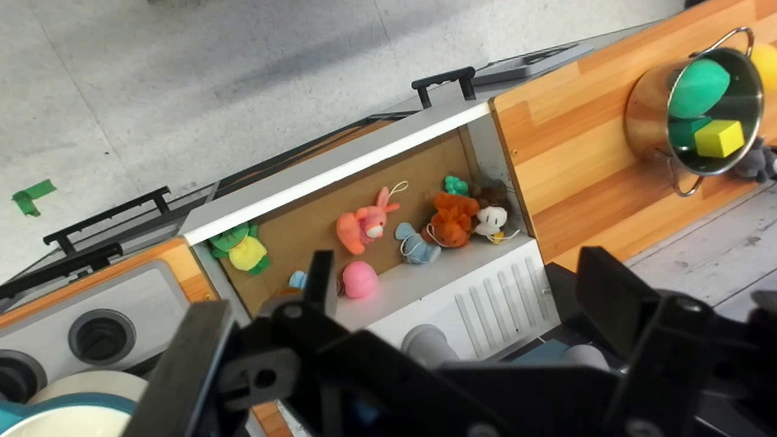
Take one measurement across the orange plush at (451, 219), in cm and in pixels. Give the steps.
Physical span ≈ 6.1 cm
Opposite edges: (443, 245), (459, 195)
Apparent span = √((459 - 443)² + (245 - 195)²) = 52 px
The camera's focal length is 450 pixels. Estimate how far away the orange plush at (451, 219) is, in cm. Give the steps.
Distance from the camera = focal length × physical span / apparent span = 450 × 6.1 / 52 = 52.8 cm
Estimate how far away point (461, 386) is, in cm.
8.1
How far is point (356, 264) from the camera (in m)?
0.527
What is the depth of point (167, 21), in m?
0.856
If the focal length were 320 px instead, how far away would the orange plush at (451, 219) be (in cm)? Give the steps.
Distance from the camera = focal length × physical span / apparent span = 320 × 6.1 / 52 = 37.5 cm
